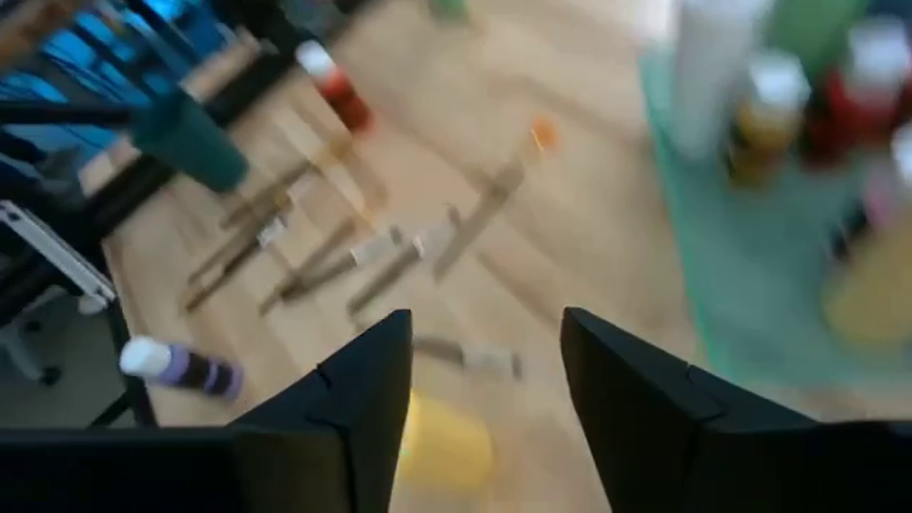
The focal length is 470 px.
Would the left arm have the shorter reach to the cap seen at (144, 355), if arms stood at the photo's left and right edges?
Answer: Yes
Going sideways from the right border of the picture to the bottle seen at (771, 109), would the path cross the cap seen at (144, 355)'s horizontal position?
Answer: No
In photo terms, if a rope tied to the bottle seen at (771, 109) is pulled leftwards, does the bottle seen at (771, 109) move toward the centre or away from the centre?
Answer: Toward the centre
